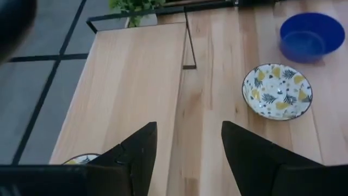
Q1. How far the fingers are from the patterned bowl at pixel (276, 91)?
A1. Roughly 35.3 cm

